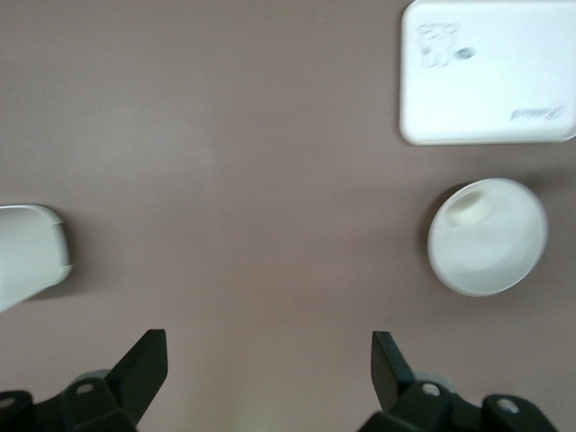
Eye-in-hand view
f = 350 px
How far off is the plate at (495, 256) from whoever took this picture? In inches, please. 24.0 inches
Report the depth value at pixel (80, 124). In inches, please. 21.3 inches
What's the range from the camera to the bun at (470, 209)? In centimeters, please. 59.0 centimeters
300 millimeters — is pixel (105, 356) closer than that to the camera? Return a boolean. false
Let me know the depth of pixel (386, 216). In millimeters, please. 591 millimeters
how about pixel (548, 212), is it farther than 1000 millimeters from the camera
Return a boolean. false
